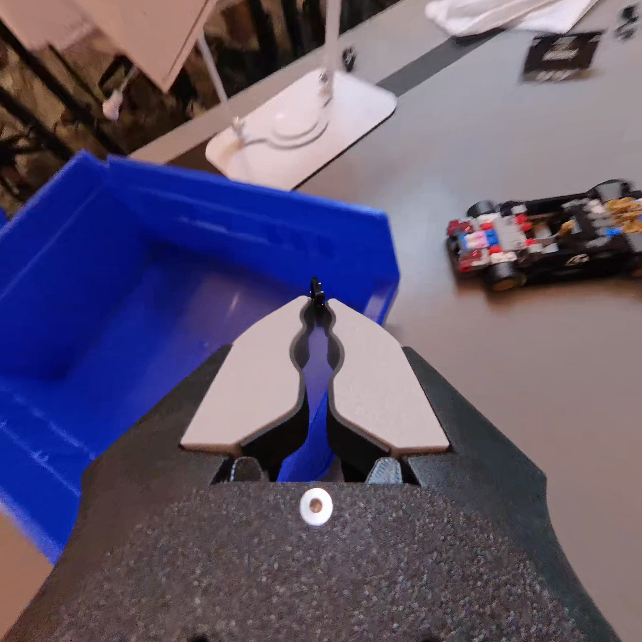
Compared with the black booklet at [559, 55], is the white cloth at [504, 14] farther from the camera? Yes
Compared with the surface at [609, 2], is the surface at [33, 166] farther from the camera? Yes
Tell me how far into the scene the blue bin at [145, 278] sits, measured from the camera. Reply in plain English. The estimated depth of the blue bin at [145, 278] from the camera is 302 millimeters.
